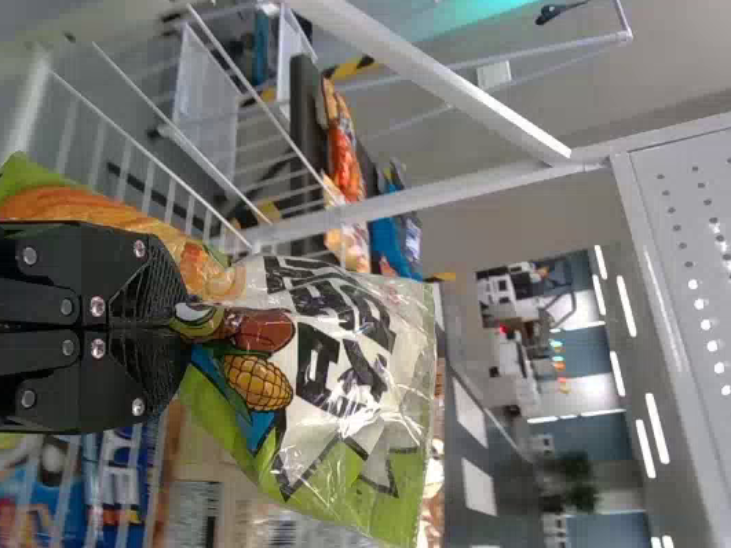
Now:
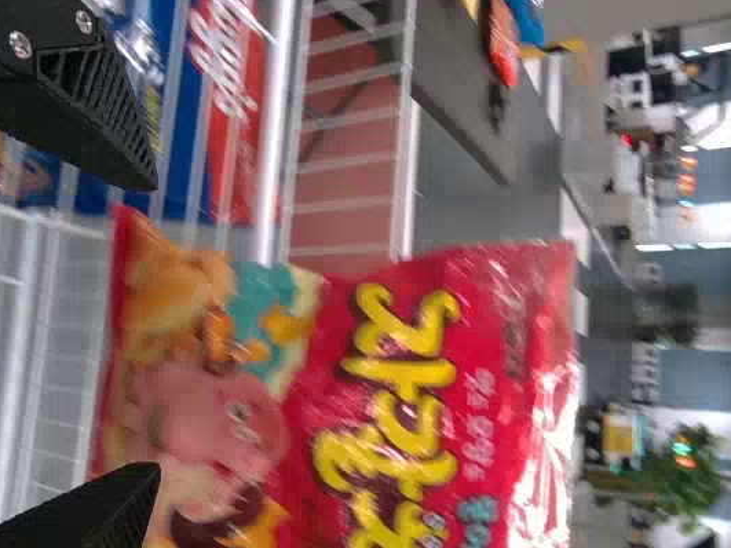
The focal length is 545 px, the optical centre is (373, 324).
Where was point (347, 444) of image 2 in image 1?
out of view
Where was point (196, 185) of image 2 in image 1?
hidden
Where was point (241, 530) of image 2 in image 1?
out of view
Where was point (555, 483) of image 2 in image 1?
out of view
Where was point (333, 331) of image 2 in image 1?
out of view
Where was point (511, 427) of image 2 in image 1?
out of view
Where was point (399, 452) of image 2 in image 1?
out of view
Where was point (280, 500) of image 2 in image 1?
out of view
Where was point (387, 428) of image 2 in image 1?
out of view
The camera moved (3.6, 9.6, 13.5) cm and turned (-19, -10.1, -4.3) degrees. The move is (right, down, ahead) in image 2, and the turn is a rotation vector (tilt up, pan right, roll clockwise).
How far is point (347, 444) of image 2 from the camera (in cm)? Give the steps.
In image 1: out of view, so can't triangulate
Depth by eye ≈ 21.1 cm
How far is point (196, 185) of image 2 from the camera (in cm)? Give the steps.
In image 1: hidden, so can't triangulate
Depth by eye ≈ 33.8 cm
